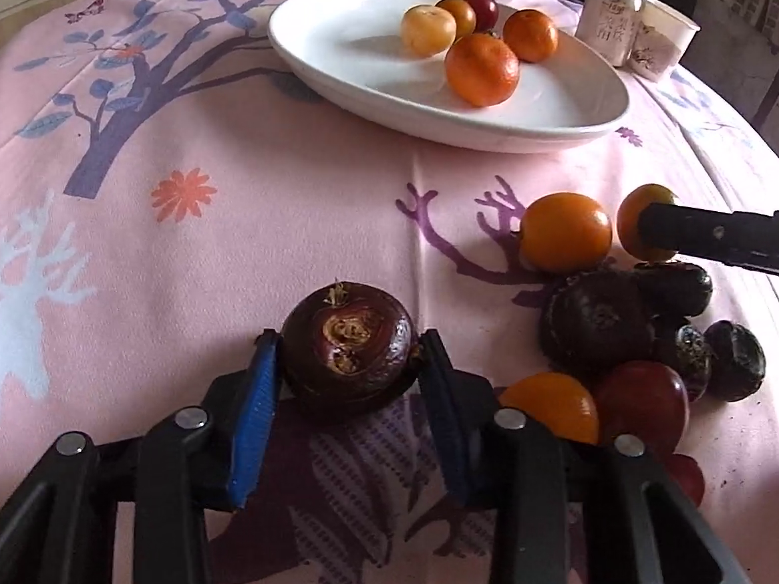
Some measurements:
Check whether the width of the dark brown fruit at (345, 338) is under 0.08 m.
Yes.
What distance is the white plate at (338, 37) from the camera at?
0.284 m.
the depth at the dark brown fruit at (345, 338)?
0.110 m.
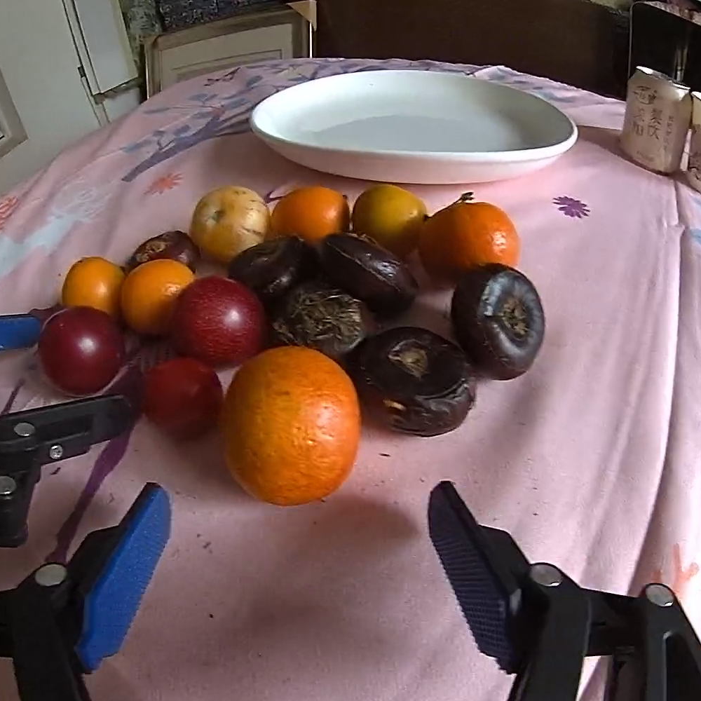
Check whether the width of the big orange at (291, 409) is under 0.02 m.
No.
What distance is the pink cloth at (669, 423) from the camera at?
0.124 m.
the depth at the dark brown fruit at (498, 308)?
0.142 m.
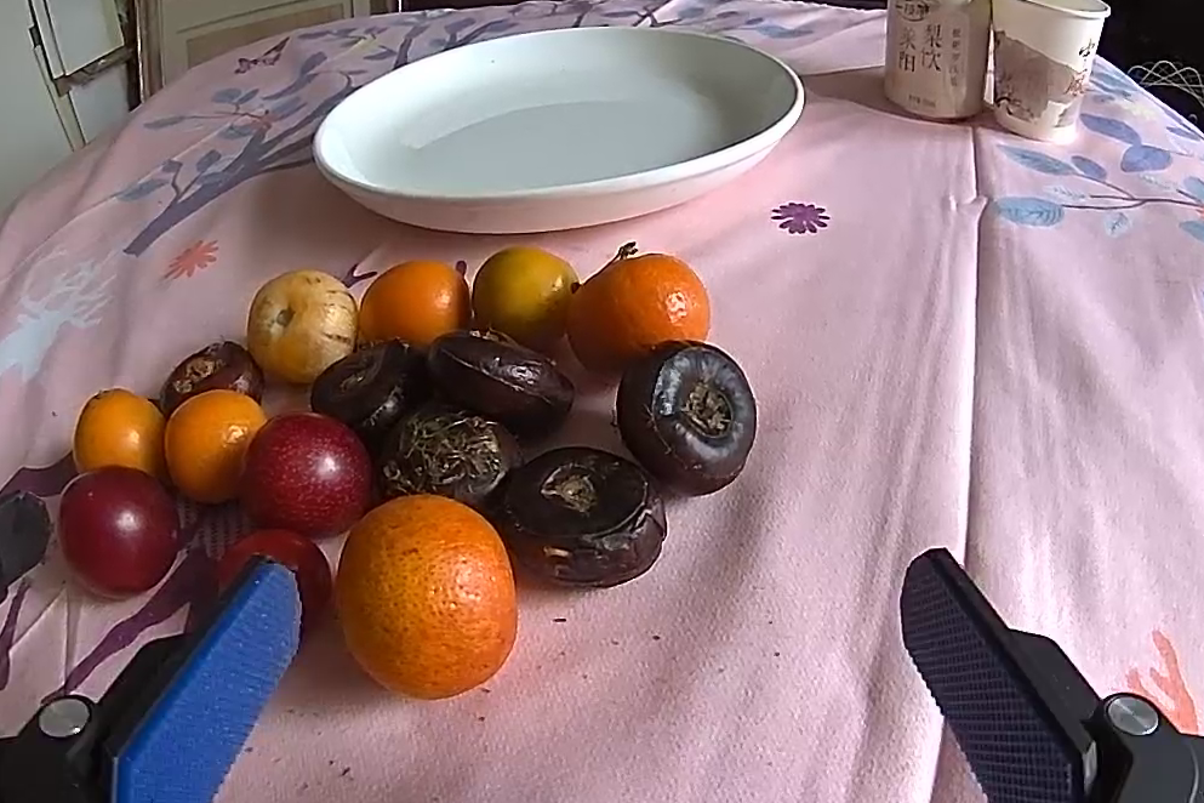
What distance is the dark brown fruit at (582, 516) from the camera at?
0.182 m.
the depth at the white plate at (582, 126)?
0.410 m.
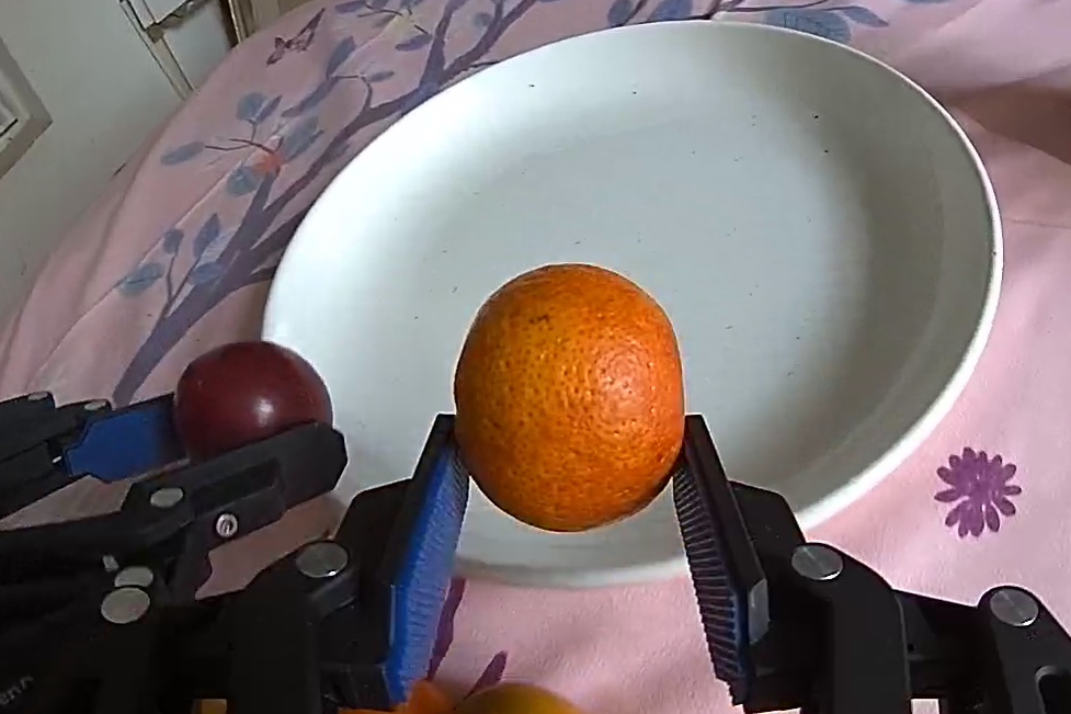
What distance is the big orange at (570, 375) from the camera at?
0.099 m.
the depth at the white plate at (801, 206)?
0.239 m.
